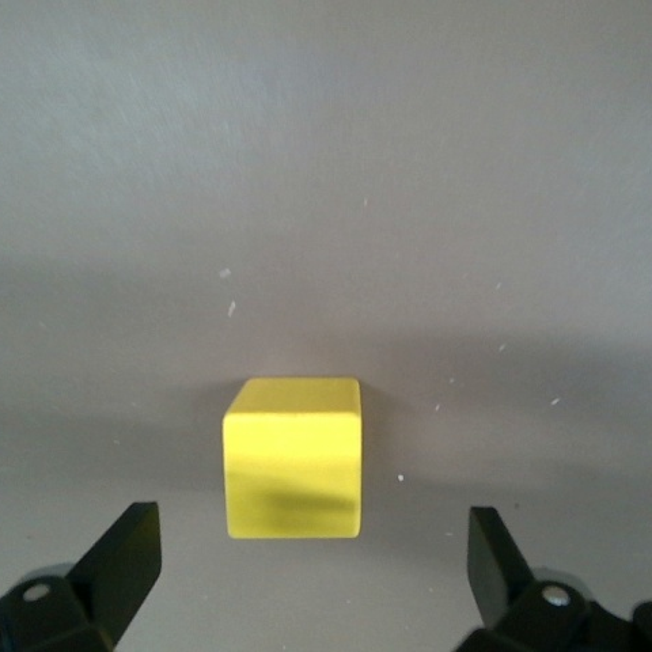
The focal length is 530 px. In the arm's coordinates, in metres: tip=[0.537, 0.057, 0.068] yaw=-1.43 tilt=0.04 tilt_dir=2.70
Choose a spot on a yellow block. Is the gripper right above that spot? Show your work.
Yellow block: pixel (291, 428)
Where the gripper would land: (323, 491)
Error right in the picture ≈ -0.011 m
Error up in the picture ≈ 0.023 m
Picture right, in the arm's axes = (cos(yaw), sin(yaw)) = (cos(-1.43), sin(-1.43)) = (0.140, -0.990)
Picture up, in the arm's axes = (-sin(yaw), cos(yaw)) = (0.990, 0.140)
Move = error right × picture right + error up × picture up = -0.011 × (0.140, -0.990) + 0.023 × (0.990, 0.140) = (0.021, 0.014) m
Goal = tip + move = (0.537, 0.057) + (0.021, 0.014) = (0.558, 0.071) m
Distance to move = √(0.021² + 0.014²) = 0.025 m
Lined up (within 0.02 m)? 0.025 ≥ 0.02, so no
